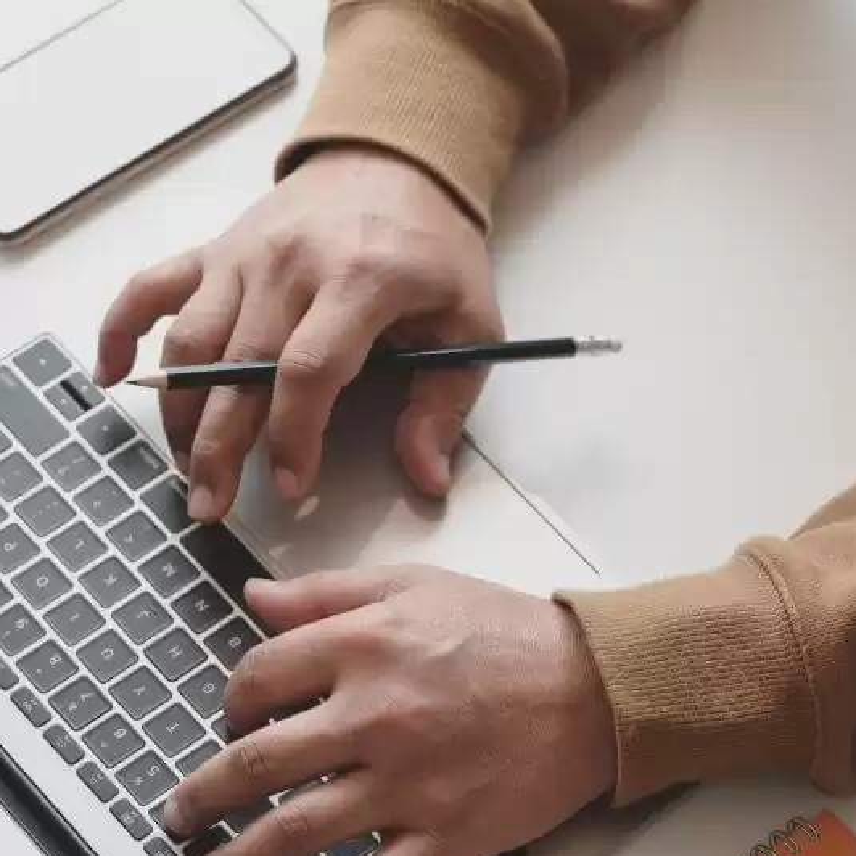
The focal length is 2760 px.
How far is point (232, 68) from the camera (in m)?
1.096
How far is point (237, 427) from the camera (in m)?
0.992
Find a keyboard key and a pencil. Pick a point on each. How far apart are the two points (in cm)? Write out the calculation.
Keyboard key: pixel (20, 411), depth ≈ 101.3 cm
Pencil: pixel (383, 364), depth ≈ 101.8 cm
Difference in the image plane ≈ 13.4 cm
Depth difference = 101.8 - 101.3 = 0.5 cm
Total distance = √(difference in the image plane² + depth difference²) = √(13.4² + 0.5²) = 13.4 cm
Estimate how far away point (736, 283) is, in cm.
105.4
